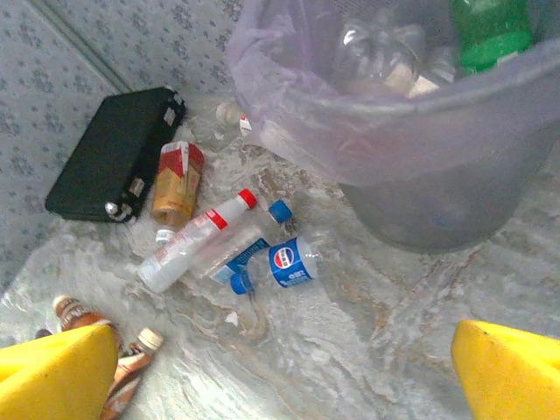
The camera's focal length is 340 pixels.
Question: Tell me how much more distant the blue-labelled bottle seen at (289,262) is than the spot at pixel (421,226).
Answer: Roughly 6.1 centimetres farther from the camera.

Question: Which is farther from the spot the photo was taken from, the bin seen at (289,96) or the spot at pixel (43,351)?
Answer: The bin seen at (289,96) sits farther back.

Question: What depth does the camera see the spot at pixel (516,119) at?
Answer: Around 18.4 centimetres.

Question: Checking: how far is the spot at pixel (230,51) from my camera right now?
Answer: 27.1 centimetres.

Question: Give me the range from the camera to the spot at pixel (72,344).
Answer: Somewhere near 7.7 centimetres.

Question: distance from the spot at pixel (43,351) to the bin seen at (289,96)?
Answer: ~18.6 centimetres

